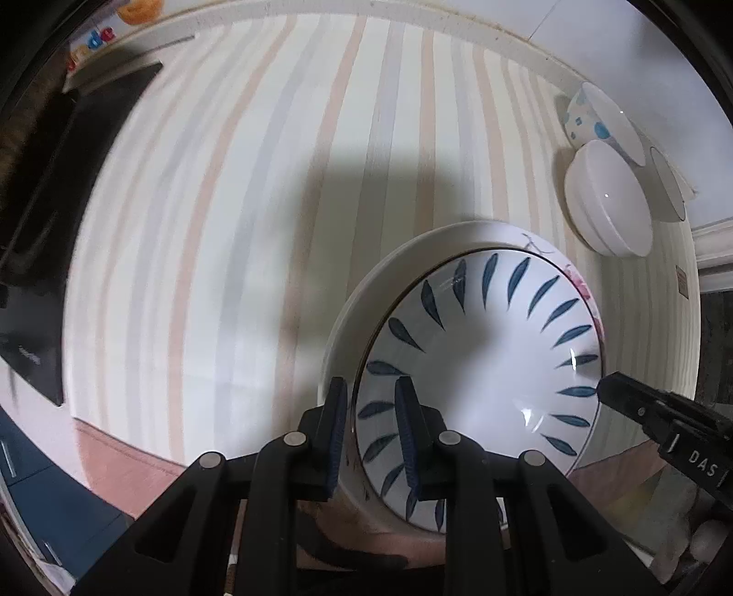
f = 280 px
**Question:** Which sits in front relative to the camera, the point at 549,413 or the point at 471,206? Tell me briefly.
**Answer:** the point at 549,413

**Question:** Find the depth of the point at 550,394. (Unit: millimeters) Answer in a sentence.
**Answer:** The camera is 161 millimeters from the point at 550,394.

**Question:** How far is the point at 223,141 from where the picture was taken? (Unit: millimeters) Tell me briefly.
**Answer:** Somewhere near 180 millimeters.

**Question:** What's the distance from my viewpoint to the point at 396,352? (Unit: millimeters) Tell me briefly.
**Answer:** Somewhere near 150 millimeters.

**Question:** Distance, the point at 223,141 to the point at 396,352? (Unit: millimeters) Tell me briefly.
**Answer:** approx 215 millimeters

**Question:** Work out how far the point at 139,233 is from the camera's viewpoint. (Unit: millimeters) Tell me briefly.
**Answer:** Close to 168 millimeters.

